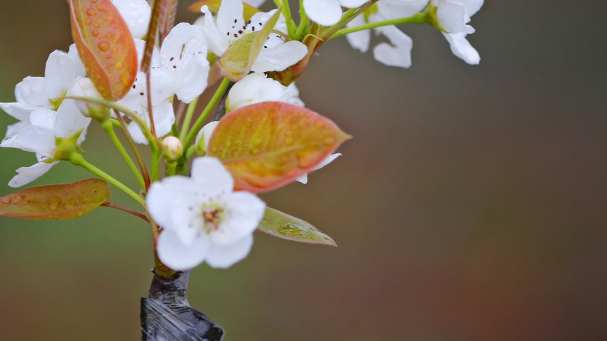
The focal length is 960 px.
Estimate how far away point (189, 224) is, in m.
0.22
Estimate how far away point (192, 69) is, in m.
0.24
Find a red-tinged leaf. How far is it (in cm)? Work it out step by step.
Position in the image: (272, 144)
Edge pixels: (208, 152), (347, 134)
Apparent span = sqrt((347 - 208)^2 + (152 - 134)^2) = 140 px
Actual span: about 3.3 cm
Distance from the camera = focal length * actual span / apparent span = 960 * 3.3 / 140 = 22.6 cm
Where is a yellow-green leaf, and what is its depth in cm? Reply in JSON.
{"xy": [50, 201], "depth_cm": 25.0}
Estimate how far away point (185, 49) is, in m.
0.25
